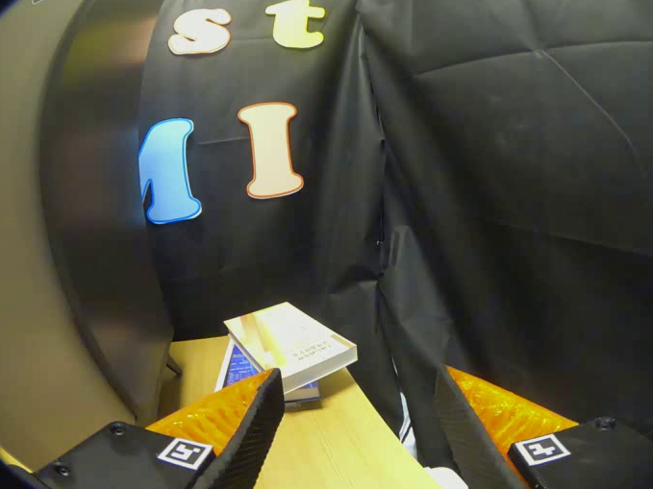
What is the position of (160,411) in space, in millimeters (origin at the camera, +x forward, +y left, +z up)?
(450, 340, -369)

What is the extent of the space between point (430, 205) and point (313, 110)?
452mm

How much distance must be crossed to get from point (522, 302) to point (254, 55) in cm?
96.9

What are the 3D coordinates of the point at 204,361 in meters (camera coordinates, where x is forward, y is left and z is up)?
(0.640, 0.299, -0.314)

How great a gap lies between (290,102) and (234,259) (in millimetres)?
516

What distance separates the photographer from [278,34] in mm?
702

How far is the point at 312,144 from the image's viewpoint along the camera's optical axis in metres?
0.817

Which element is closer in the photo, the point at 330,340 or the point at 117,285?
the point at 117,285

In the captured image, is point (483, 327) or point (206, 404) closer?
point (206, 404)

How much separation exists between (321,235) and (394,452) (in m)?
0.660

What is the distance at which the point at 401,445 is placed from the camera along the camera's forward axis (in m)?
0.377

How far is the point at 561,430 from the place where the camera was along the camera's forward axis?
0.185 ft

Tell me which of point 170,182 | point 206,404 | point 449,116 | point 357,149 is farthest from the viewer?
point 357,149

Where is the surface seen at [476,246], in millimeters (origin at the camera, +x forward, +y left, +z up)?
(576, -309, -4)

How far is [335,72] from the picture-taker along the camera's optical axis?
0.788 metres

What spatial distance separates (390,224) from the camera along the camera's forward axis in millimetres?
849

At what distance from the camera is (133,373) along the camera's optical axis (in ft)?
1.049

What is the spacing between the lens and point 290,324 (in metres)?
0.612

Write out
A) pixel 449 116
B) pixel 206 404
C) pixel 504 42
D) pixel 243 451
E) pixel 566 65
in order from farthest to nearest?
pixel 449 116 > pixel 504 42 > pixel 566 65 > pixel 206 404 > pixel 243 451

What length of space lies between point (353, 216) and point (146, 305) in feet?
1.948

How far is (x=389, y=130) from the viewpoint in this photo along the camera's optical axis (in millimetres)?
756

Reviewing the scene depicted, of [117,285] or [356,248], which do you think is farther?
[356,248]

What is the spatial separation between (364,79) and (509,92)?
19.56 inches
